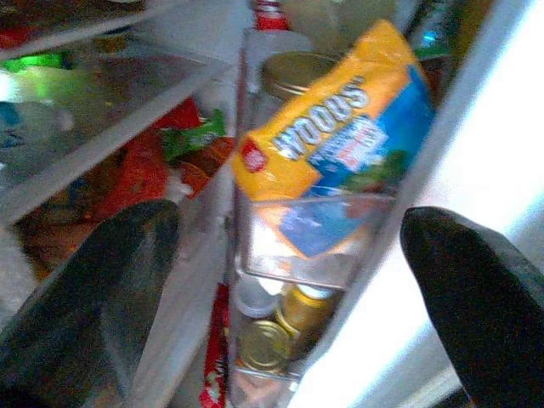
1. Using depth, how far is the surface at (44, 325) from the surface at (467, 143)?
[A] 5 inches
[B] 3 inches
A
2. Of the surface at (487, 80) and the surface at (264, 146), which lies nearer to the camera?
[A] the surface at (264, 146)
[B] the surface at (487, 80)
B
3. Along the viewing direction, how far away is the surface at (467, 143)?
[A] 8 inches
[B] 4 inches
B
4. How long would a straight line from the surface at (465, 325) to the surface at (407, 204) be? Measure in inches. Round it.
2 inches.
